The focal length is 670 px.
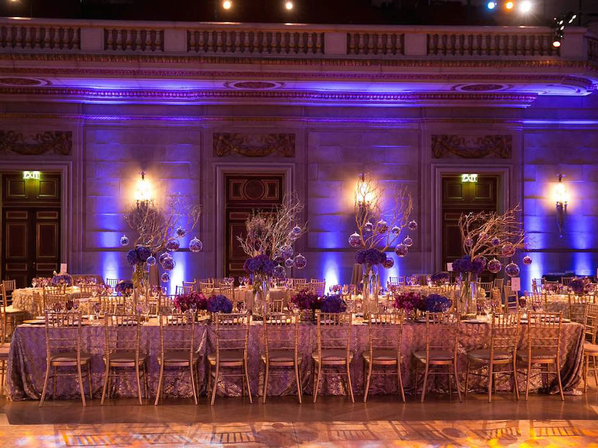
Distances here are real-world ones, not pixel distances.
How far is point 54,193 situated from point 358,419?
8.97 meters

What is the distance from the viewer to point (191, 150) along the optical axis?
1256 centimetres

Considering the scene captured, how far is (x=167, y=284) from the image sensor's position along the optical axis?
12683 mm

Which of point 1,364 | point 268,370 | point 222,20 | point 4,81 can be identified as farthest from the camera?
point 222,20

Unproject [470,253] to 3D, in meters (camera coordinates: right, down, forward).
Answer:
(1.98, 0.34, 7.75)

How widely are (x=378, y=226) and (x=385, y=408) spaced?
2.27 metres

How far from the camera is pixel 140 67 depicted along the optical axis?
1137 cm

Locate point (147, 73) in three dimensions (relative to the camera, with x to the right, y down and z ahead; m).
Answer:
(-2.59, -2.56, 11.44)

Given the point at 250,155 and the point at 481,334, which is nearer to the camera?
the point at 481,334

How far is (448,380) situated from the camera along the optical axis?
21.7 ft

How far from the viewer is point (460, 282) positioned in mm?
7188

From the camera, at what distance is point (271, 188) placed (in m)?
12.8

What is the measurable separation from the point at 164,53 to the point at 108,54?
922 millimetres

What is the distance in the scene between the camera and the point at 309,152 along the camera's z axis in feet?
41.6

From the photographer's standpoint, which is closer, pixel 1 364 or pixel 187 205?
pixel 1 364

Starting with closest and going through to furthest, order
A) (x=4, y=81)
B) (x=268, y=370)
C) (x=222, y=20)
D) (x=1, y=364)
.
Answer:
1. (x=268, y=370)
2. (x=1, y=364)
3. (x=4, y=81)
4. (x=222, y=20)

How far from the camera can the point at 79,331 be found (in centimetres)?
613

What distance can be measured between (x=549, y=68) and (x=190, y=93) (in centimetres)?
638

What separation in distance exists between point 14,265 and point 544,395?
9.93 m

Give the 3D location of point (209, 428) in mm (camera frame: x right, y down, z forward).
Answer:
(-726, 1663, 5452)

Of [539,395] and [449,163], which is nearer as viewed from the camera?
[539,395]

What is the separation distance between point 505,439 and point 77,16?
12.3m

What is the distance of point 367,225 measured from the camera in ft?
24.1
